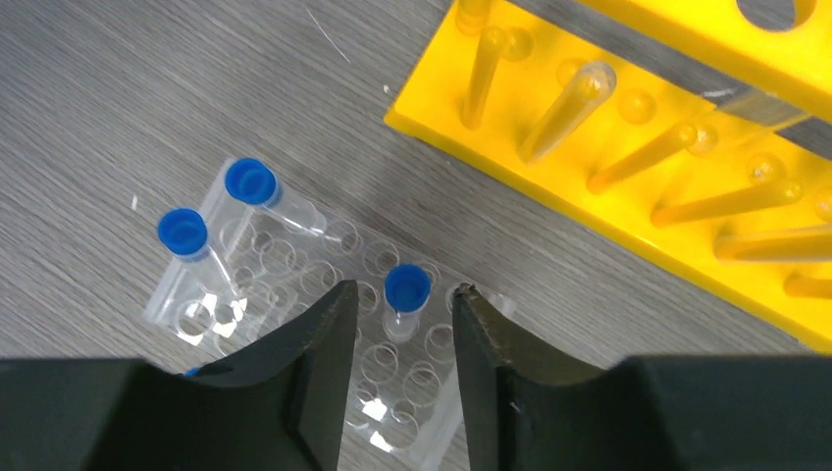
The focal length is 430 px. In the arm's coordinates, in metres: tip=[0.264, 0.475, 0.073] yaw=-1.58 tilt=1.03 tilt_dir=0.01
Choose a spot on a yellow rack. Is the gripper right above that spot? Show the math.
Yellow rack: pixel (671, 172)
Spot straight below the gripper: (402, 292)
Error right in the image ≈ 0.120 m
Error up in the image ≈ 0.053 m
Image right, in the arm's axes = (cos(yaw), sin(yaw)) = (cos(-1.58), sin(-1.58)) = (-0.009, -1.000)
Image up, in the arm's axes = (-sin(yaw), cos(yaw)) = (1.000, -0.009)
Move = error right × image right + error up × image up = 0.120 × (-0.009, -1.000) + 0.053 × (1.000, -0.009) = (0.052, -0.120) m
New position = tip + move = (0.264, 0.475) + (0.052, -0.120) = (0.316, 0.355) m
Distance to move = √(0.052² + (-0.120)²) = 0.131 m
Lined up (within 0.02 m)? 0.131 ≥ 0.02, so no
